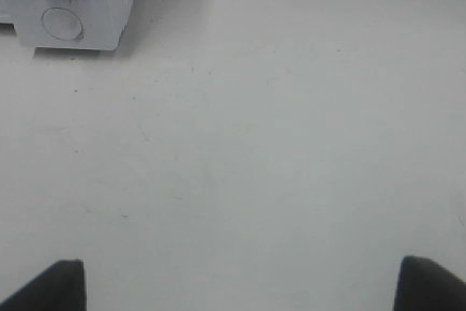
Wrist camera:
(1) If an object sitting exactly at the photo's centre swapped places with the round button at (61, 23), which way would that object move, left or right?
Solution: left
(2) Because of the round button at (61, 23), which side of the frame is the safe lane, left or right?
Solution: right
